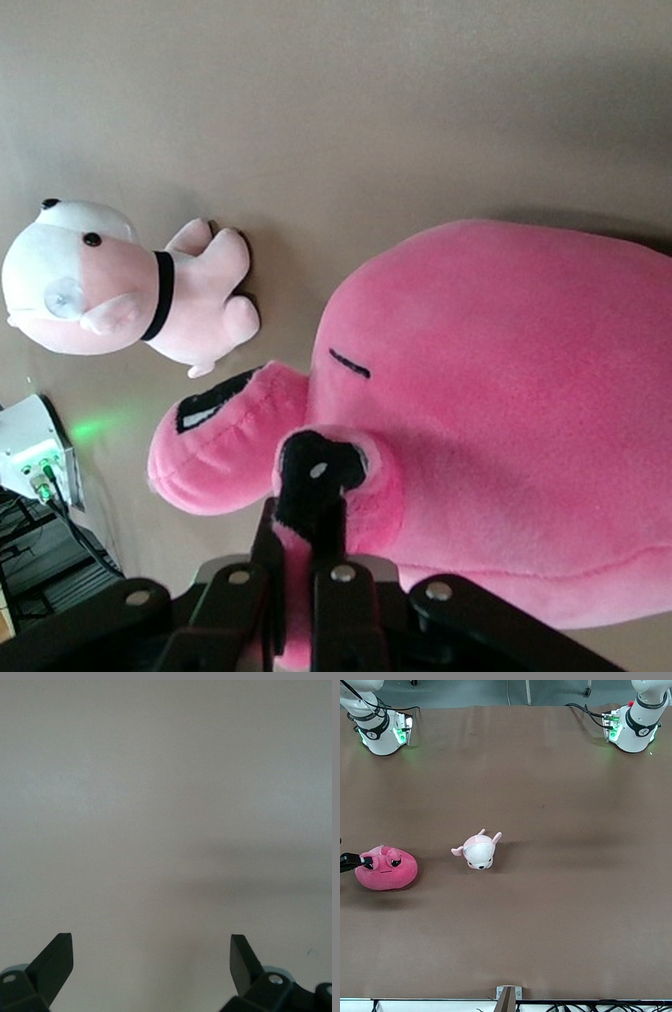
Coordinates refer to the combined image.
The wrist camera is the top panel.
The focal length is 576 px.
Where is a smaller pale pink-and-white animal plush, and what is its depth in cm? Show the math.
Pixel: (119, 287)
Endpoints: (3, 263), (257, 309)
Apparent span = √((257 − 3)² + (309 − 263)²) = 258 px
Actual span ≈ 18.5 cm
Distance = focal length × actual span ÷ apparent span = 576 × 18.5 ÷ 258 = 41.3 cm
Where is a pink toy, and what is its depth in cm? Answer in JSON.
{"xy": [562, 428], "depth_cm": 17.0}
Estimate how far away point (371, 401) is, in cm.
18.6
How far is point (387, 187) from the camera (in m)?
0.348
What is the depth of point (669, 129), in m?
0.232
